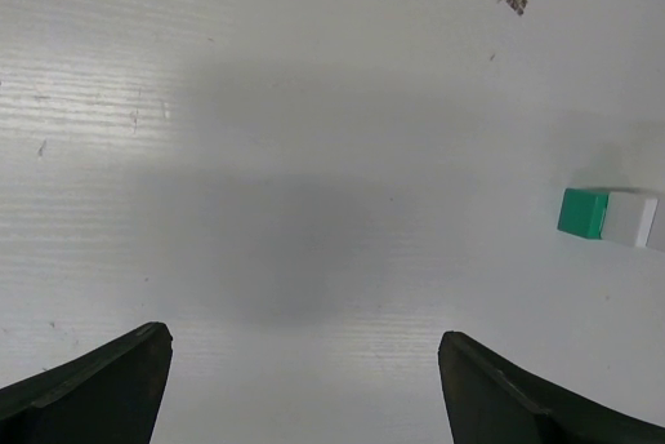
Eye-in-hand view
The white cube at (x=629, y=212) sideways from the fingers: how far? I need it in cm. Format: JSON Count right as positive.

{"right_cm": 19.2}

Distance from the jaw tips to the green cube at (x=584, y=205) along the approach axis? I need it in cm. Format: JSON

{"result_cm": 16.9}

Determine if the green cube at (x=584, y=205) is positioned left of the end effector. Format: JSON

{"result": false}

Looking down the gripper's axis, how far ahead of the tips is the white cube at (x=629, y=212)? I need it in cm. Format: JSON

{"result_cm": 14.7}

